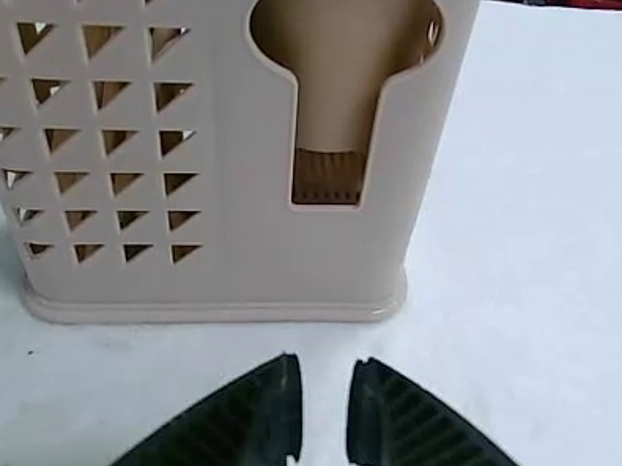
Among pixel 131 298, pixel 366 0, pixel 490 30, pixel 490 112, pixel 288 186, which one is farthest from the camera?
pixel 490 30

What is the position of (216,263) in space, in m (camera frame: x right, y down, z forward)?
(-0.031, 0.010, 0.231)

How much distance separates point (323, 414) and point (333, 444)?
0.45 inches

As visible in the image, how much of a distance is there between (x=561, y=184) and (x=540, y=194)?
0.01 metres

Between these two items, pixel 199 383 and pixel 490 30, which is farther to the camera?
pixel 490 30

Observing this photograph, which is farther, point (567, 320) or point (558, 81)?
point (558, 81)

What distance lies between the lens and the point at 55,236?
0.22m

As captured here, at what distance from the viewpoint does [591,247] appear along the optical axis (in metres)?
0.30

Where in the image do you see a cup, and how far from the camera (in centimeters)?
[331, 133], 20.1 centimeters

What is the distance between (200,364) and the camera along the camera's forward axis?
0.24 m

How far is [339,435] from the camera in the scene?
0.23m

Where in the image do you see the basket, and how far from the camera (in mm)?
[96,133], 189 mm

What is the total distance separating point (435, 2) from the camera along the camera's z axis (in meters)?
0.17

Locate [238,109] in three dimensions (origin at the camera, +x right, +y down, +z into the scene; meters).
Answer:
(-0.019, -0.032, 0.188)

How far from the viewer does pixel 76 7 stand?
16.4cm

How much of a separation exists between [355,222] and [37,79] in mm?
97

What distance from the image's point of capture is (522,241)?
30.0 centimetres

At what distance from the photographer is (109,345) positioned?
24.8 centimetres

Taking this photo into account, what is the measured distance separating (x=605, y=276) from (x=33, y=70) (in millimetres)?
227
